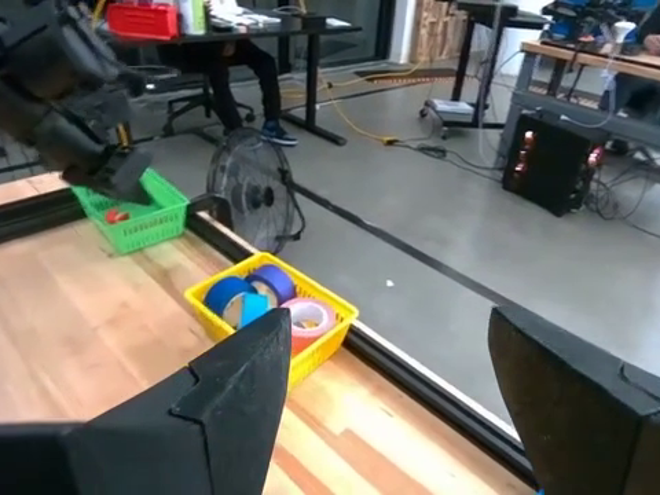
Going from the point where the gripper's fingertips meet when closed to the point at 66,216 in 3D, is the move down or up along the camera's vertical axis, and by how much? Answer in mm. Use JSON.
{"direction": "up", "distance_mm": 64}

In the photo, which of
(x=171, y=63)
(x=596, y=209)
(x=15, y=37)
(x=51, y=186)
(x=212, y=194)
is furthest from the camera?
(x=171, y=63)

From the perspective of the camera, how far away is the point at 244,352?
80 mm

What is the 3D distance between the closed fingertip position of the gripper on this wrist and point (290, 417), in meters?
0.35

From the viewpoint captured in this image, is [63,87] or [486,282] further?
[486,282]

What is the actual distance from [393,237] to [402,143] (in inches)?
52.54

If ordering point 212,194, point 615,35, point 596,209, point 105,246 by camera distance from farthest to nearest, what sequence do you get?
point 596,209, point 615,35, point 212,194, point 105,246

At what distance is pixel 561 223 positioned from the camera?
255.8 cm

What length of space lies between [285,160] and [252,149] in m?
0.25

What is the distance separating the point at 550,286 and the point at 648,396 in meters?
2.23

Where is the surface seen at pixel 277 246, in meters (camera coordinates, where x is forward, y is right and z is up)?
(2.044, -0.236, 0.003)

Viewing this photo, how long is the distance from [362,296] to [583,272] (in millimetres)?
1162

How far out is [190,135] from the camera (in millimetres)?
3219

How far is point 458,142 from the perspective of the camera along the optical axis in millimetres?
3498

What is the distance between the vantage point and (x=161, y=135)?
125.42 inches

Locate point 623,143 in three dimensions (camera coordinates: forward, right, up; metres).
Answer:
(2.631, 1.814, 0.641)

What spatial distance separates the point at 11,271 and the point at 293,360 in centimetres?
40.4

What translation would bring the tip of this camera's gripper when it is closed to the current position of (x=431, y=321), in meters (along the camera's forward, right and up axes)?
(1.695, 0.399, -0.283)

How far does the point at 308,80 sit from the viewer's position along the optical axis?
11.104 ft

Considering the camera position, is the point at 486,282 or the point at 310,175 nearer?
the point at 486,282

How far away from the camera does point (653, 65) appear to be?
7.381 feet

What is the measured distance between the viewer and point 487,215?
2.58 meters

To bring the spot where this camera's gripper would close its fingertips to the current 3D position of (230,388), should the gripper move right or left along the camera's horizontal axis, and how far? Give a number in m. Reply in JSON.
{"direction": "left", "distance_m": 0.032}

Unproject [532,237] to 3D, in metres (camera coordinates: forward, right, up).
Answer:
(2.407, 1.128, 0.057)

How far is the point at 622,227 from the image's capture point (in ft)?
8.36

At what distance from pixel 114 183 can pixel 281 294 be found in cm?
20.3
